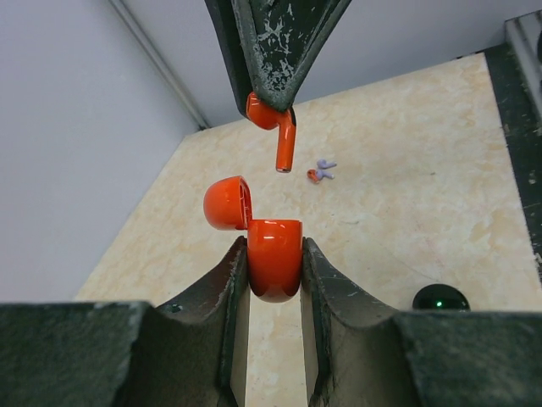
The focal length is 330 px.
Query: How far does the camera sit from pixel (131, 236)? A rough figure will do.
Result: 67 centimetres
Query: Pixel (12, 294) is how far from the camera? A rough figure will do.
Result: 54 centimetres
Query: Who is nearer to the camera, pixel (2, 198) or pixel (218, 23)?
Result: pixel (218, 23)
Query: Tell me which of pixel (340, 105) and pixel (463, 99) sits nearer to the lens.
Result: pixel (463, 99)
